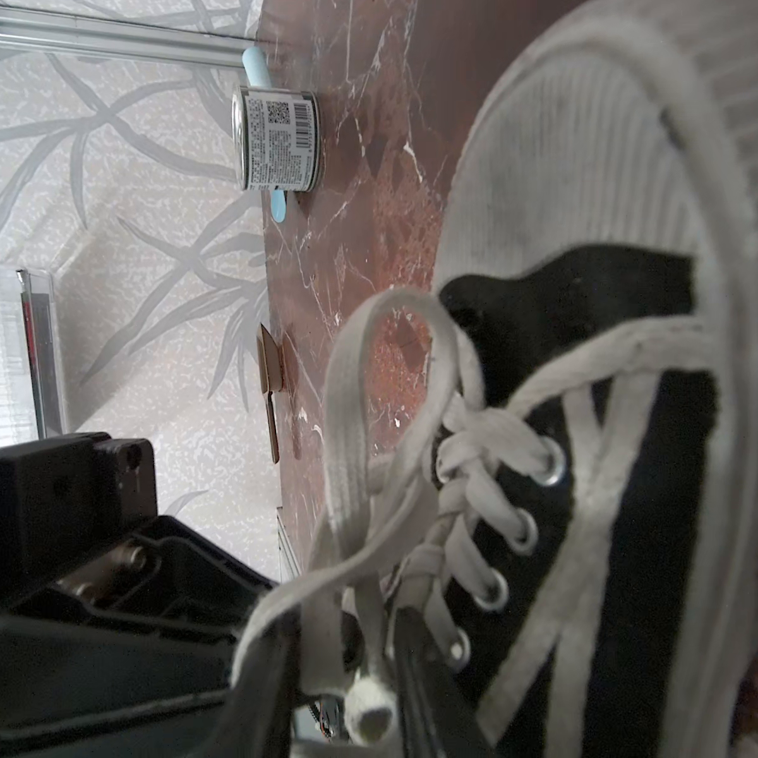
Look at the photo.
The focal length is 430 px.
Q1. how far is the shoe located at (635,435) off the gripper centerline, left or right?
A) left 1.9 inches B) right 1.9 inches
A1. B)

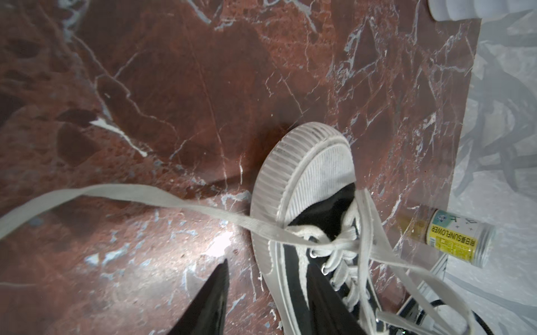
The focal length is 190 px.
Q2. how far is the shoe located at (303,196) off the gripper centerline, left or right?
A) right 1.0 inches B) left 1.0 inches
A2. A)

